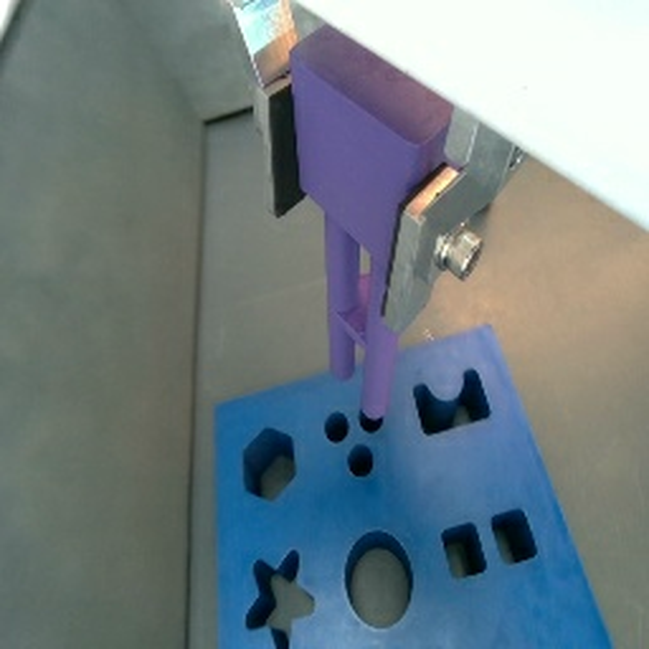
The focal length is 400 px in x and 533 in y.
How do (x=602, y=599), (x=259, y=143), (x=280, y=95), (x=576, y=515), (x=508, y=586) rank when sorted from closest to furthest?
1. (x=280, y=95)
2. (x=508, y=586)
3. (x=602, y=599)
4. (x=576, y=515)
5. (x=259, y=143)

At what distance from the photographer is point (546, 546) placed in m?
0.247

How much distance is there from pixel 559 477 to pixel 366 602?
16.7 centimetres

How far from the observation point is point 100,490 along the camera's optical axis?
0.966ft

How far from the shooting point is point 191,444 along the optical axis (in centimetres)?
36.6

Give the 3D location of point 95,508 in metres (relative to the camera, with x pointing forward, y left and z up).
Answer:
(0.288, 0.162, -0.099)

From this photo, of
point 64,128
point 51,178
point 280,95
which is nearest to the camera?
point 280,95

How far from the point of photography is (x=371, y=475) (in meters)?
0.282

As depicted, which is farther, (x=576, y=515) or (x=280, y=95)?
(x=576, y=515)

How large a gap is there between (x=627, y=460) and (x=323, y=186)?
0.311m

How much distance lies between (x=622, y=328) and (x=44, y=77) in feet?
1.924

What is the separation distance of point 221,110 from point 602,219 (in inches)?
18.69

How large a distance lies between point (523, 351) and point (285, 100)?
304mm

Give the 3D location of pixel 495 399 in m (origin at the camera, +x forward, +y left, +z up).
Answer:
(0.291, -0.131, -0.040)

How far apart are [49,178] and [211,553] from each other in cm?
29.4

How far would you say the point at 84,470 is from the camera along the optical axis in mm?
293

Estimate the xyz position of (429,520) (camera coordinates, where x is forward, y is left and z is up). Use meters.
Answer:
(0.264, -0.075, -0.097)

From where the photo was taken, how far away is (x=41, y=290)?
32.1cm

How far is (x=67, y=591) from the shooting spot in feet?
0.847

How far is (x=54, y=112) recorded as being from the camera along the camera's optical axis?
394mm

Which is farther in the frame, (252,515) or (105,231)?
(105,231)

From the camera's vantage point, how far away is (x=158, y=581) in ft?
0.980

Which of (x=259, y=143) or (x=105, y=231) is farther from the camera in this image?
(x=259, y=143)
